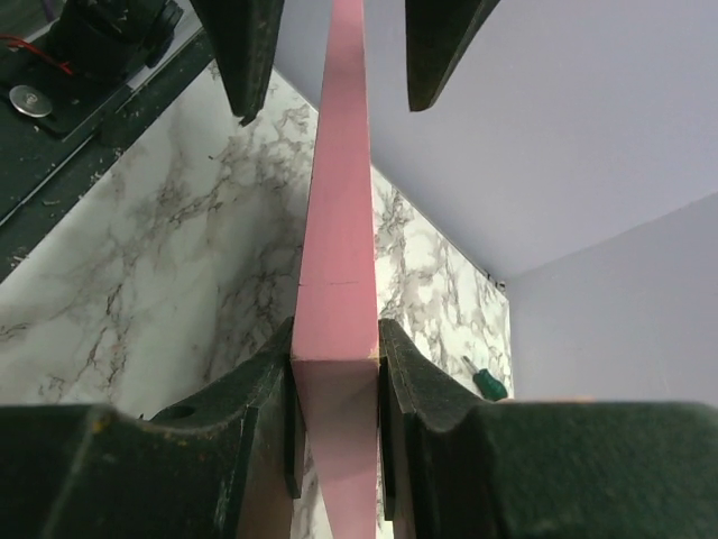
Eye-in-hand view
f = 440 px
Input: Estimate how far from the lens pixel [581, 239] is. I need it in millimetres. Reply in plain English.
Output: Around 863 mm.
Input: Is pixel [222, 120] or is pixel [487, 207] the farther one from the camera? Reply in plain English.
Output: I think pixel [487, 207].
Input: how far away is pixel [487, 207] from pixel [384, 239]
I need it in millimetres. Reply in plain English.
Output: About 266 mm.
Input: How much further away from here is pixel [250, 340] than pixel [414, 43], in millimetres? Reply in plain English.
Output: The gap is 240 mm.
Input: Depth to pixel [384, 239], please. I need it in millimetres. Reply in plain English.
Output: Around 686 mm.
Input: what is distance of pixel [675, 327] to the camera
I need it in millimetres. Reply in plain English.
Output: It's about 663 mm away.
